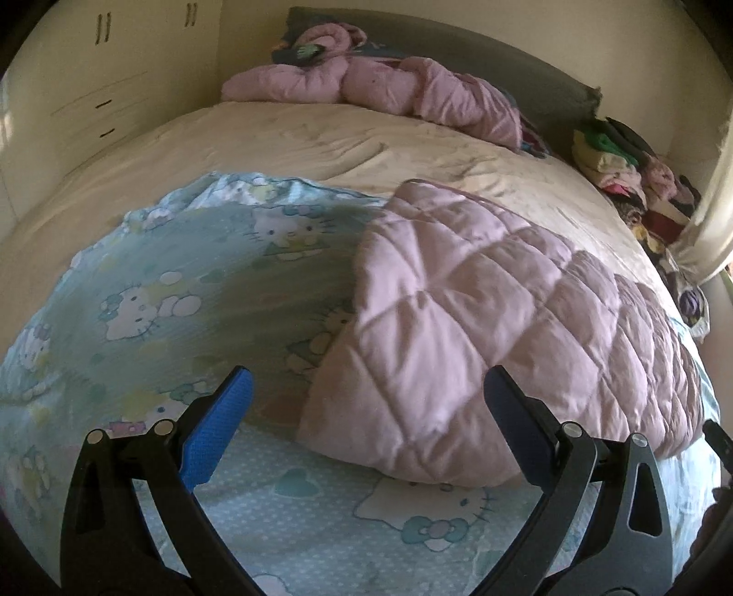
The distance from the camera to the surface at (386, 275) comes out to 17.9 cm.
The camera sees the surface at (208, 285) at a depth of 26.5 cm.
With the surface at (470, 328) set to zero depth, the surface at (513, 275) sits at 3.2 cm.
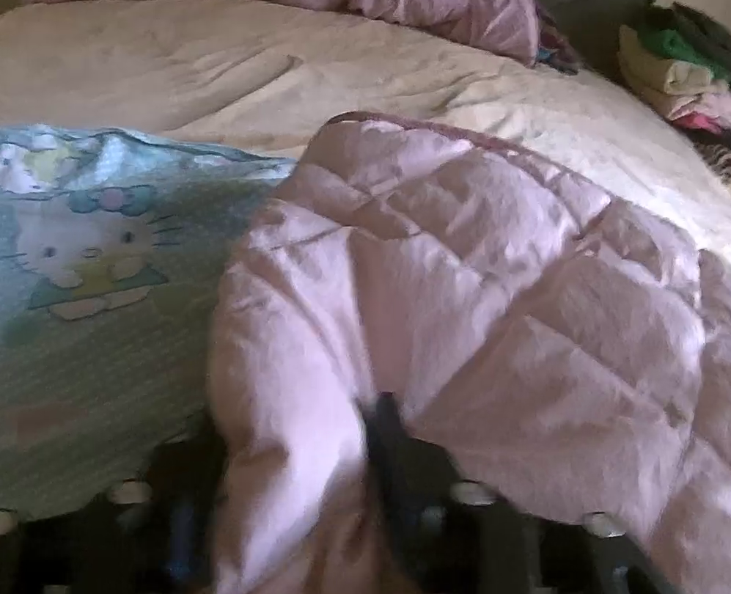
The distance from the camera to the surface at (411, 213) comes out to 16.1 cm.
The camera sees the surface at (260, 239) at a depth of 13.6 cm.
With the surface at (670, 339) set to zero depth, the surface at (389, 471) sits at -4.6 cm.
